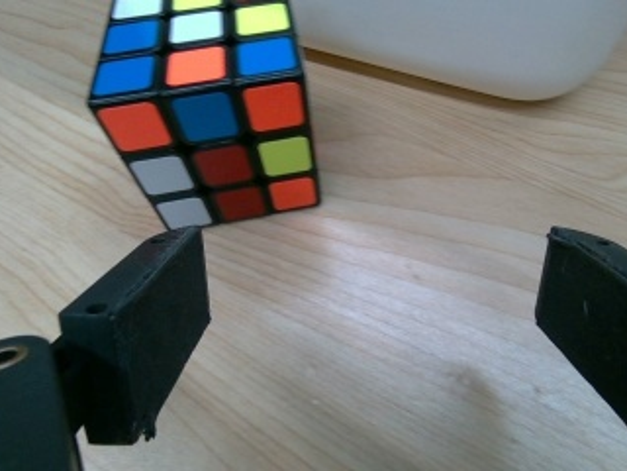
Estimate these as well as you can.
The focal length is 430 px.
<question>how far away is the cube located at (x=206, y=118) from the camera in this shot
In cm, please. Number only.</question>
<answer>11.6</answer>
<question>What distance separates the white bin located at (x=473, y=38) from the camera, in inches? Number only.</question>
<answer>6.0</answer>
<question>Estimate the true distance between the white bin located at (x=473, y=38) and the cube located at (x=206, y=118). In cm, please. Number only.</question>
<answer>10.4</answer>
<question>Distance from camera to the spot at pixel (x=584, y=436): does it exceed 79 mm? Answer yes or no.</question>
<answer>yes</answer>
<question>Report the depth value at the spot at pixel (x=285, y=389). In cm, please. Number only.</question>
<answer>12.0</answer>
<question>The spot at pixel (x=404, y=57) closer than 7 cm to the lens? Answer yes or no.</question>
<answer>no</answer>
